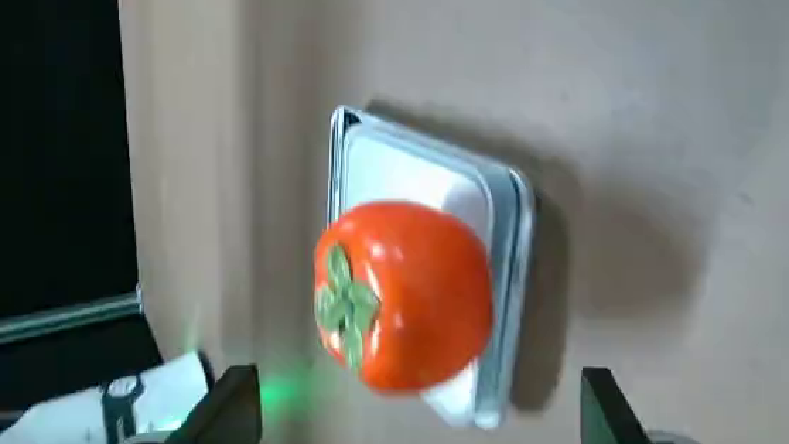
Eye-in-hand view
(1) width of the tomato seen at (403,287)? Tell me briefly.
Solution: Best guess: 75 mm.
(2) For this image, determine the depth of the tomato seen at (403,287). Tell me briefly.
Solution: Approximately 207 mm.
